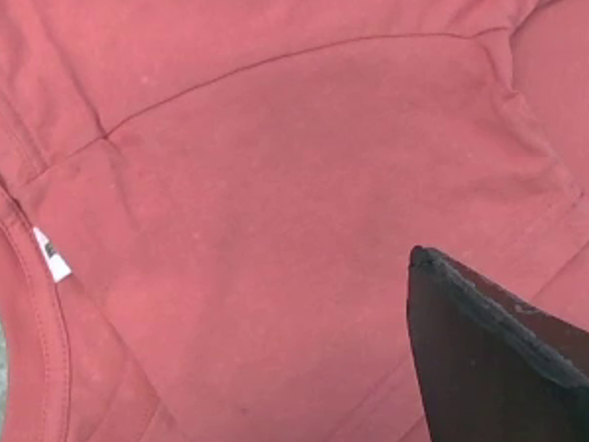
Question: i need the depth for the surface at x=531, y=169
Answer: 13.2 inches from the camera.

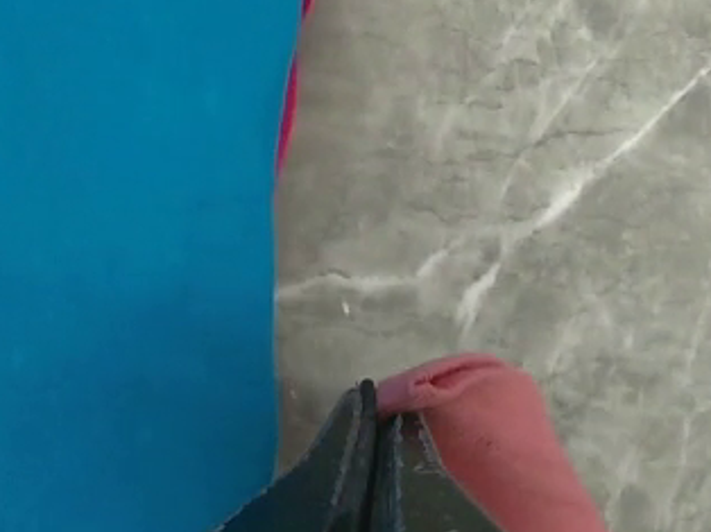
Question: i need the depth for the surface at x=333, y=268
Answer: 9.8 inches from the camera.

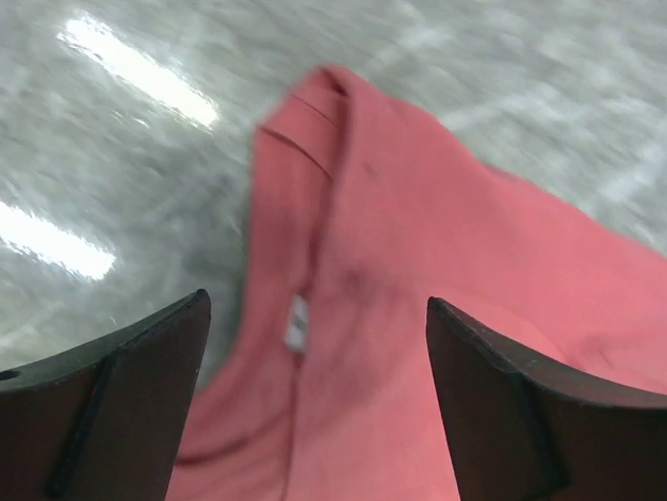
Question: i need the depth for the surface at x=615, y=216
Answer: 11.2 inches from the camera.

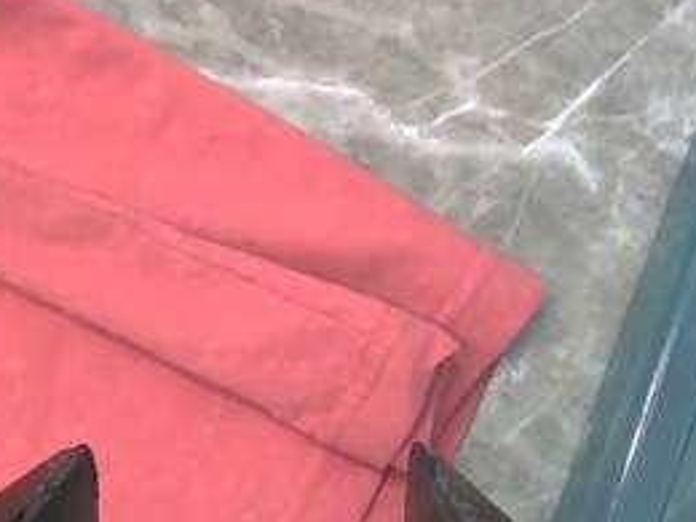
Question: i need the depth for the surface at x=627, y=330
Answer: 11.9 inches from the camera.

